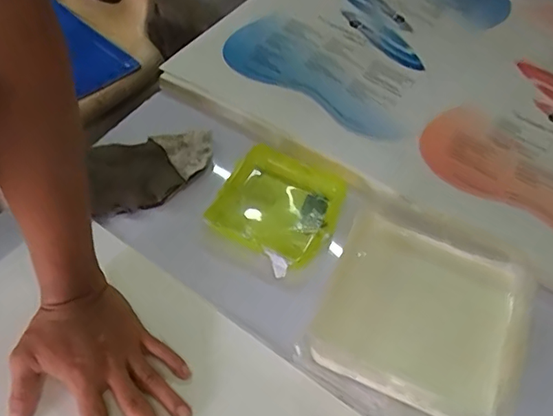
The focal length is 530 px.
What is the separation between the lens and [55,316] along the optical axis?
477mm

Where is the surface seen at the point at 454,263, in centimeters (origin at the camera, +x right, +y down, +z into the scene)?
(18.7, 5.8, 55.1)

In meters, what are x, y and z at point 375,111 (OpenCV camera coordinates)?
(0.127, -0.124, 0.679)

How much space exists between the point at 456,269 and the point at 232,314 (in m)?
0.236

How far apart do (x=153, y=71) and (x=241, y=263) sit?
63.8 cm

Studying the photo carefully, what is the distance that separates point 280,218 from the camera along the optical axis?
60.2cm

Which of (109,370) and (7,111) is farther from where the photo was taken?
(109,370)

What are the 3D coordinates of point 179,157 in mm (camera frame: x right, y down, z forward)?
(-114, -60, 619)

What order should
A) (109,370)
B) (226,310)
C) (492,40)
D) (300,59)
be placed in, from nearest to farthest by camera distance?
(109,370)
(226,310)
(300,59)
(492,40)

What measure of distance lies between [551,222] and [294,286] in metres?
0.311

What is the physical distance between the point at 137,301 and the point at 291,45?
41.3cm

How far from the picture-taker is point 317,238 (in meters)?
0.586

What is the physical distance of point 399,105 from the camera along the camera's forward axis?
0.695 m

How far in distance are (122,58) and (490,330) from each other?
0.849 meters

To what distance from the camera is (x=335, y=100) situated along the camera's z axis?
26.82 inches

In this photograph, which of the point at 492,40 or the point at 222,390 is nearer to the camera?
the point at 222,390

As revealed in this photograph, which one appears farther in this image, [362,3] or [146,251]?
[362,3]

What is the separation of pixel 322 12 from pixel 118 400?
590 millimetres

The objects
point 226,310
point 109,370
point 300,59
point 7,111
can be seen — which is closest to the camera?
point 7,111

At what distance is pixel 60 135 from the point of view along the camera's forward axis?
0.388 m

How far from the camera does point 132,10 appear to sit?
1.098 m

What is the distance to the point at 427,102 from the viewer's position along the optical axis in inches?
27.64

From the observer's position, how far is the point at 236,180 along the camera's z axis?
2.031ft
